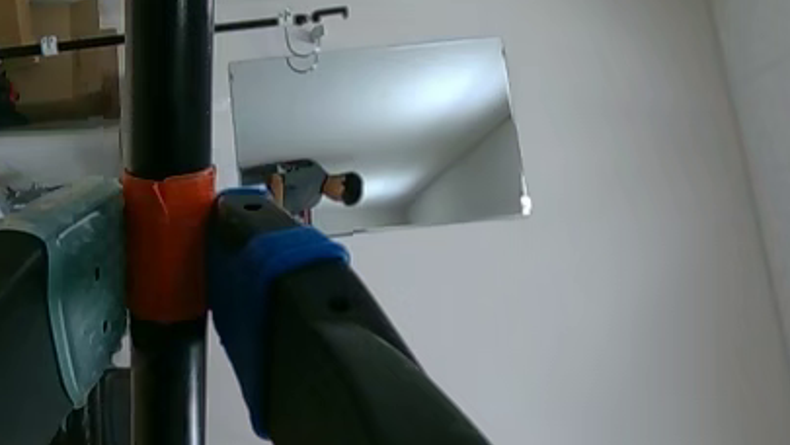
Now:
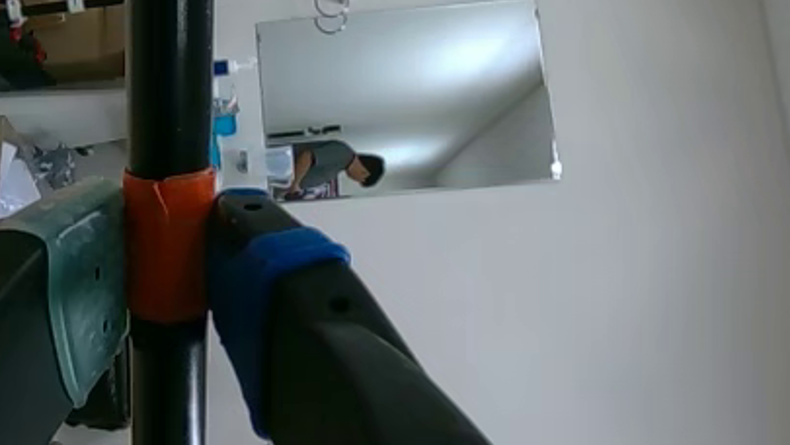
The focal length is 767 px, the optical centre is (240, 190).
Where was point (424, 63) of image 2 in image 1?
[393, 99]
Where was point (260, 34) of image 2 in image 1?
[233, 73]
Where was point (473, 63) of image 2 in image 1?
[442, 100]
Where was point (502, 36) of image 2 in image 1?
[469, 73]
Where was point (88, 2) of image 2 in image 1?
[62, 45]
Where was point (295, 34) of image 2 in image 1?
[268, 73]
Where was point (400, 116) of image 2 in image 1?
[371, 151]
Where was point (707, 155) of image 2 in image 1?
[671, 188]
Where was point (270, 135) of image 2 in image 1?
[244, 171]
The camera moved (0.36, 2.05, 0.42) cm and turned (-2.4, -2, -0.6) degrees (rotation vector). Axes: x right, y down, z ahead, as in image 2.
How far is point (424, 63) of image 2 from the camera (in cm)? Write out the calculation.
In image 1: (393, 99)
Lens distortion: small
Corrected for the turn = (393, 99) rotated by (2.4, 2, 0.6) degrees = (423, 67)
Parallax in y = 67 - 63 = 4 px, too small to triangulate
Estimated depth ≈ 254.3 cm
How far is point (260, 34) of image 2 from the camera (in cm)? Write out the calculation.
In image 1: (233, 73)
Lens distortion: small
Corrected for the turn = (233, 73) rotated by (2.4, 2, 0.6) degrees = (261, 40)
Parallax in y = 40 - 34 = 6 px, too small to triangulate
Estimated depth ≈ 258.5 cm
